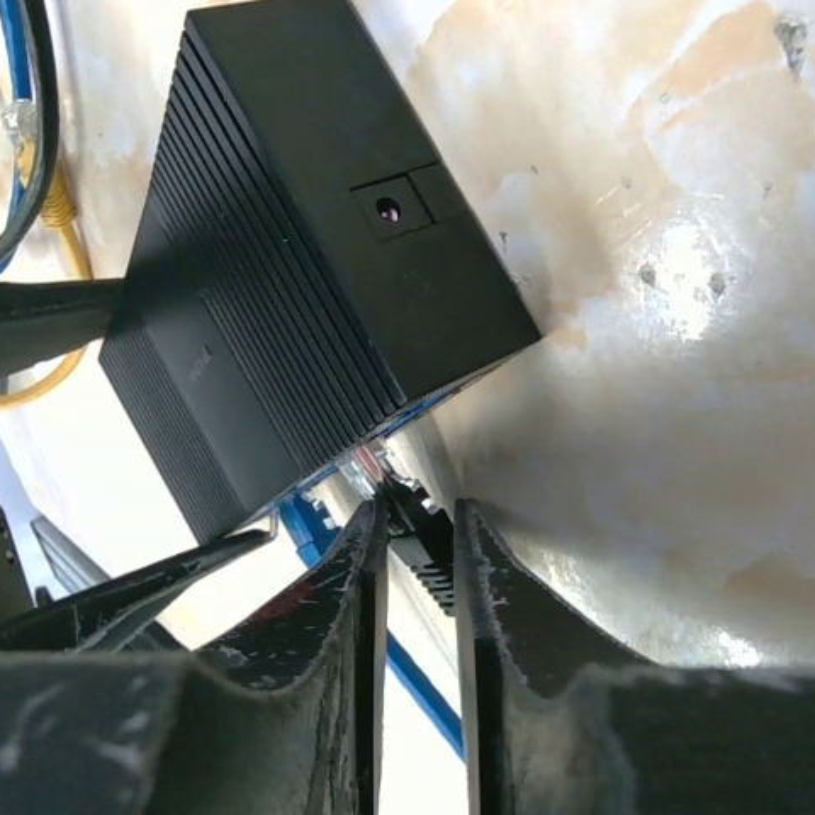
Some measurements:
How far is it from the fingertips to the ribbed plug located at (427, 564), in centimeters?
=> Around 1.0 cm.
